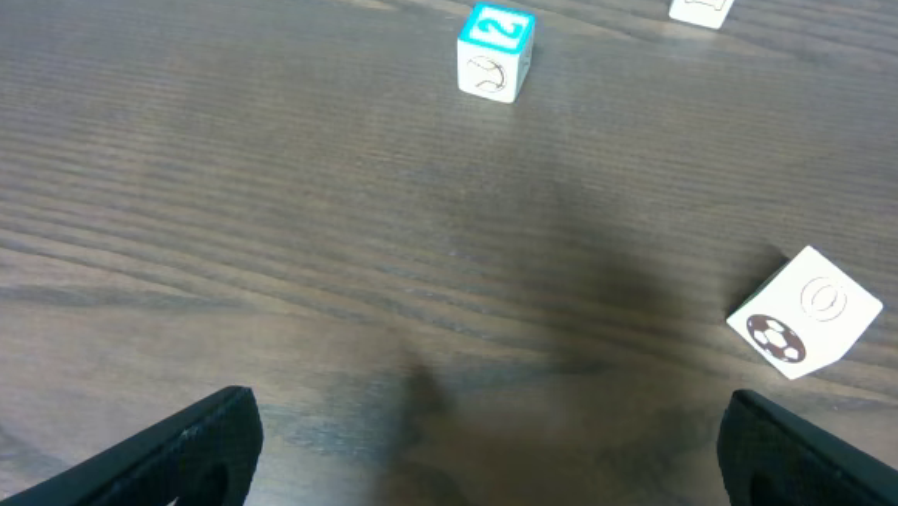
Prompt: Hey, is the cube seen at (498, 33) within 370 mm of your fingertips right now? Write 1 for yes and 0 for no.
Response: 1

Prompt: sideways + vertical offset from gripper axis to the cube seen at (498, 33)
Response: right: 6 mm, up: 55 mm

